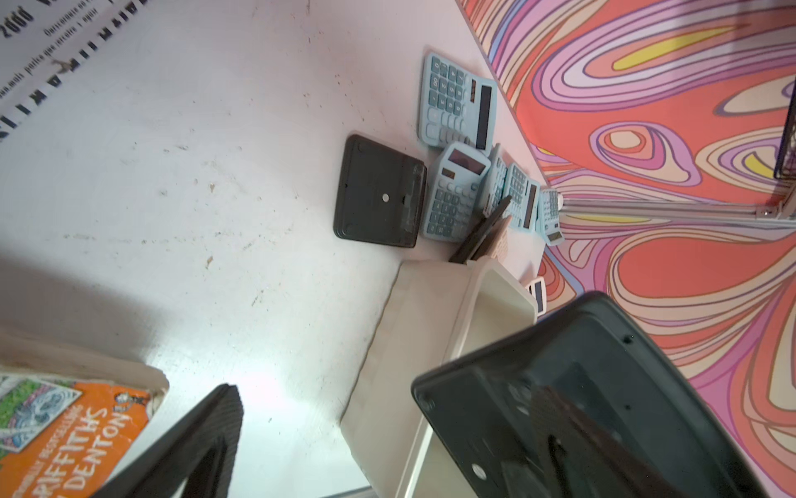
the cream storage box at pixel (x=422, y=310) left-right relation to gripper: Right
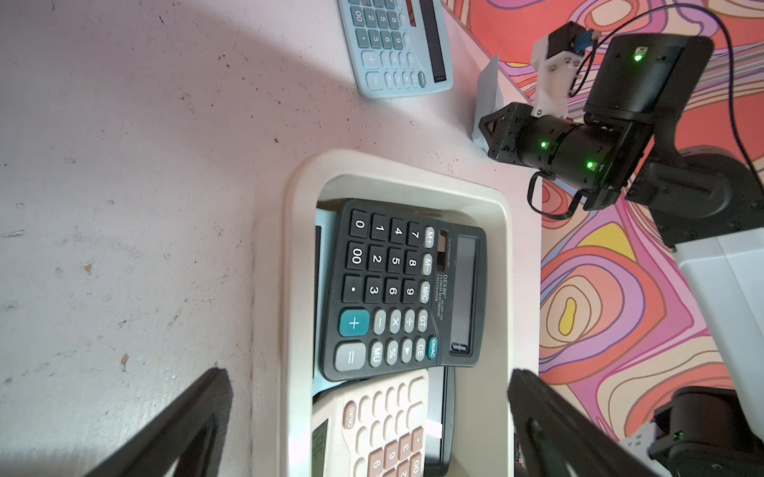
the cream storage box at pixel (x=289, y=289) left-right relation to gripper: Left
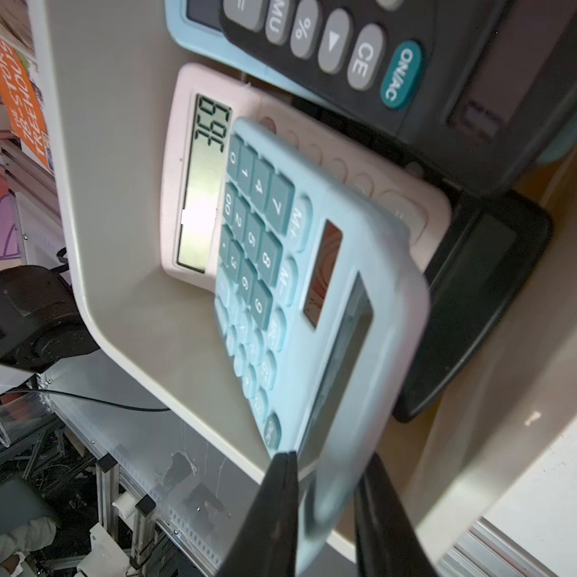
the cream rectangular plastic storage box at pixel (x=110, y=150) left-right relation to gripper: Left
